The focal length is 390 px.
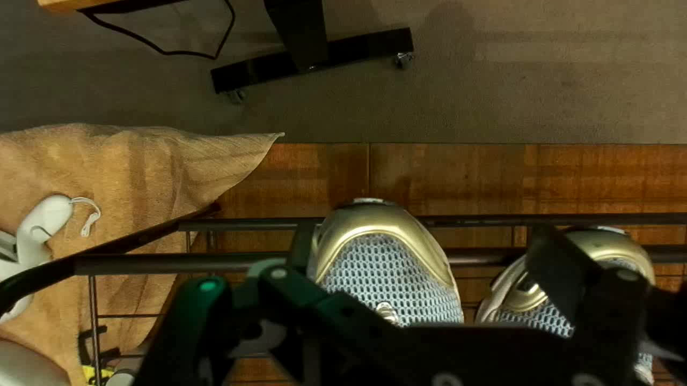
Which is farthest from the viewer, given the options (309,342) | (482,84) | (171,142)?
(482,84)

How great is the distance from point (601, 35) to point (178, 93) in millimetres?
1248

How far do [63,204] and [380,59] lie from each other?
88.6 centimetres

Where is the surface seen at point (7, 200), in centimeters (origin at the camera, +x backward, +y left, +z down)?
(-55.3, 47.5, 0.8)

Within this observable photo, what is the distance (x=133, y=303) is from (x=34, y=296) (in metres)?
0.140

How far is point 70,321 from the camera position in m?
0.552

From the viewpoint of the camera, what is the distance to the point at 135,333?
22.29 inches

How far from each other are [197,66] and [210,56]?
0.162ft

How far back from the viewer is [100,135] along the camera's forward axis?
0.549 metres

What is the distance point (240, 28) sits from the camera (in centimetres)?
117.7

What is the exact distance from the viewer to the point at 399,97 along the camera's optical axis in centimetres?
116.1

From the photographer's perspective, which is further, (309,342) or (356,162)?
(356,162)

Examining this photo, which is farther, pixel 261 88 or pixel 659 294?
pixel 261 88

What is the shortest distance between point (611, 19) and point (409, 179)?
39.55 inches

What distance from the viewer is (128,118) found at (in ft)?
3.883

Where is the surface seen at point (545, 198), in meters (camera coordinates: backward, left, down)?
(-0.554, -0.281, 0.005)

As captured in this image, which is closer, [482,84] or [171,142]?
[171,142]

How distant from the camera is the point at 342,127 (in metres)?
1.173

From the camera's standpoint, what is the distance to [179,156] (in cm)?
54.5

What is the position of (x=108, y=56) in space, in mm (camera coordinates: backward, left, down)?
(-1166, 703, -410)

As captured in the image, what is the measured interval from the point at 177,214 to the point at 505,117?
96.7 centimetres

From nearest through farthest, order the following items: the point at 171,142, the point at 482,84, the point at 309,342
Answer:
the point at 309,342 → the point at 171,142 → the point at 482,84

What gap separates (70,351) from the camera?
0.558 meters
